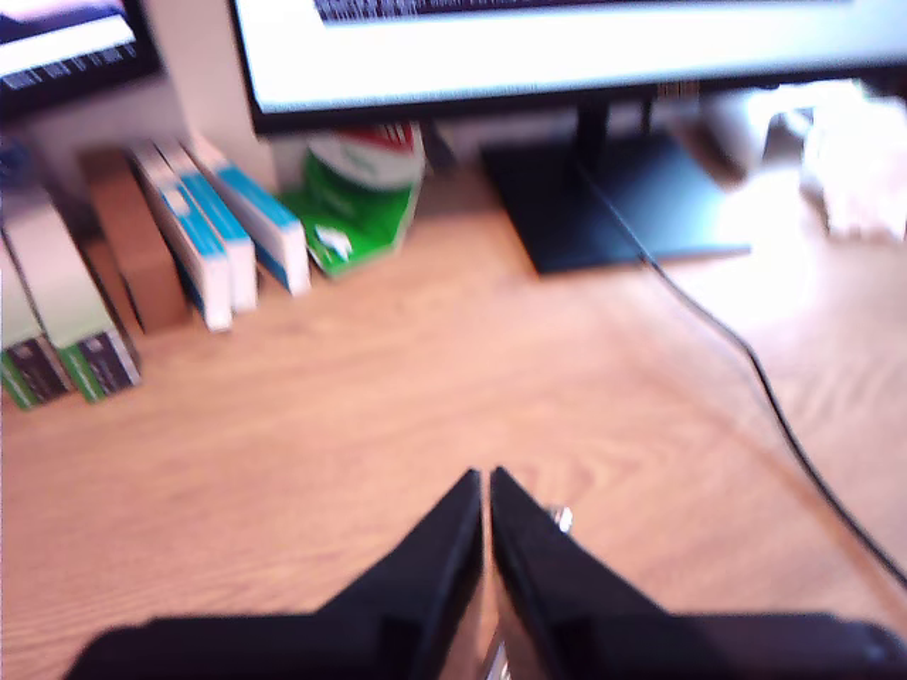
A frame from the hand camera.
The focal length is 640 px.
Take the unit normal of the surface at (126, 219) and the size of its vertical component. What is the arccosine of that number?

2 deg

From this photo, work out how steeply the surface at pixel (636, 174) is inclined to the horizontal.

0 deg

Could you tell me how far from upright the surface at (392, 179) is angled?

15 deg

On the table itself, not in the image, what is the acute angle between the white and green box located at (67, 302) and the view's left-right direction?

55 deg

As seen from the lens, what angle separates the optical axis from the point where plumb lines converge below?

44 deg

